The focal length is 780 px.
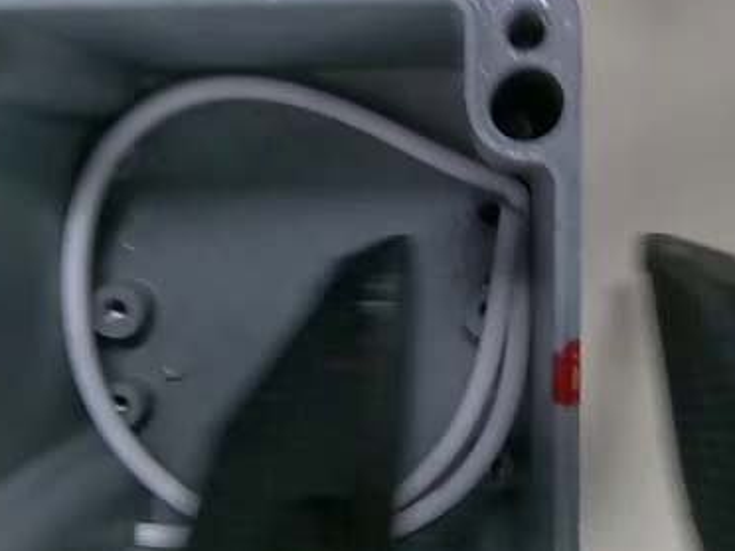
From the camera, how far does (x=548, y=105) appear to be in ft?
0.246

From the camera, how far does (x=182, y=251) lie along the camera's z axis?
114mm

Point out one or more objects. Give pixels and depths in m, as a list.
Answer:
- box (216, 320): 0.115 m

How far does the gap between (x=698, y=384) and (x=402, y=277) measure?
34mm

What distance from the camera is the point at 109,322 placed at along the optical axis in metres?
0.114

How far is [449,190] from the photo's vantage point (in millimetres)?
106

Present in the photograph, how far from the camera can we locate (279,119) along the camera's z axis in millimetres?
110

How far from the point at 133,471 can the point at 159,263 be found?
0.029 m

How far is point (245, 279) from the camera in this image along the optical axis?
11.3cm

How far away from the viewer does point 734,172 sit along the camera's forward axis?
0.350 feet

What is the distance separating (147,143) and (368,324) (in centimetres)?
5.1

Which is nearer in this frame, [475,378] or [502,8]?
[502,8]

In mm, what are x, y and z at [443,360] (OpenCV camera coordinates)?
(11, 11, 107)

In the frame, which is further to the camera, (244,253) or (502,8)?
(244,253)

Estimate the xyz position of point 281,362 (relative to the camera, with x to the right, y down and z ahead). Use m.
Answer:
(-0.008, 0.008, 0.076)

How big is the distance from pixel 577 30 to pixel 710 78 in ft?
0.153

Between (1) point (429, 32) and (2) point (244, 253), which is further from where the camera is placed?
(2) point (244, 253)

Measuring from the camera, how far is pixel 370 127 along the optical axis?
0.338 ft
